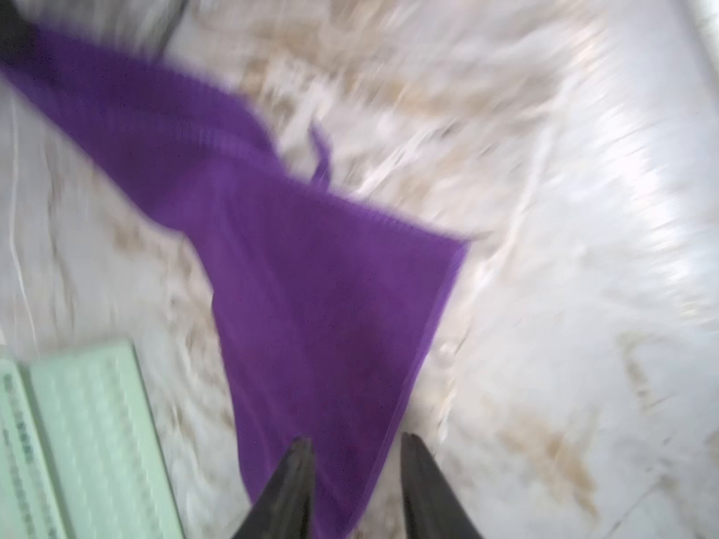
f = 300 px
For this image, determine the depth of the surface at <439, 458>. [cm]
Answer: about 17.9 centimetres
Tell me how much more distant the mint green basket at <49, 443> is than the surface at <654, 55>. [cm]
Answer: about 9.3 centimetres
In terms of distance to the camera, which is greater: the surface at <632, 392> or the surface at <158, 500>?
Answer: the surface at <158, 500>
Would you say the surface at <338, 119> sits under 10 centimetres away from the camera?
Answer: no
